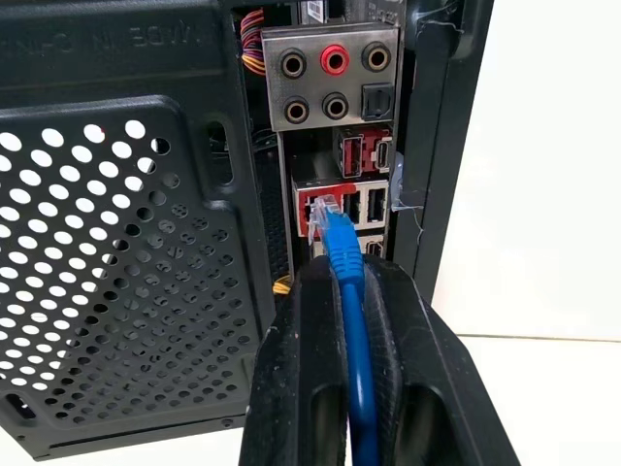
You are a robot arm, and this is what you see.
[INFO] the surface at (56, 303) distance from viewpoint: 13.8 cm
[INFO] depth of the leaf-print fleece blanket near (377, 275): Not visible
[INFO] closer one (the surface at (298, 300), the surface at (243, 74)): The surface at (298, 300)
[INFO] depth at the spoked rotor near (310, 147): Not in view
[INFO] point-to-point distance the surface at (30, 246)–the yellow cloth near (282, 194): Yellow cloth not visible
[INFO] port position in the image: (310, 207)
